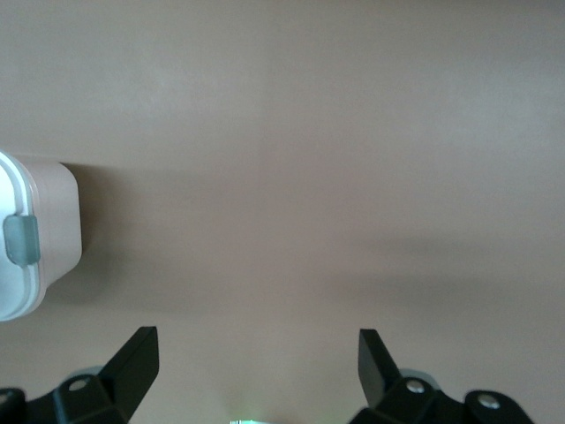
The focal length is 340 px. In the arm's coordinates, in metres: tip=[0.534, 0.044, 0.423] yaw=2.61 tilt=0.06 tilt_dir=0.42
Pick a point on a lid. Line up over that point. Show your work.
Lid: pixel (20, 282)
Going straight down, the gripper lands at: (285, 206)
Error right in the picture ≈ -0.312 m
Error up in the picture ≈ -0.061 m
Picture right, in the arm's axes = (cos(yaw), sin(yaw)) = (cos(2.61), sin(2.61)) = (-0.862, 0.507)
Picture up, in the arm's axes = (-sin(yaw), cos(yaw)) = (-0.507, -0.862)
Move = error right × picture right + error up × picture up = -0.312 × (-0.862, 0.507) + (-0.061) × (-0.507, -0.862) = (0.300, -0.106) m
New position = tip + move = (0.534, 0.044) + (0.300, -0.106) = (0.834, -0.062) m
Distance to move = √(0.300² + (-0.106)²) = 0.318 m
Lined up before moving (within 0.02 m)? 0.318 ≥ 0.02, so no
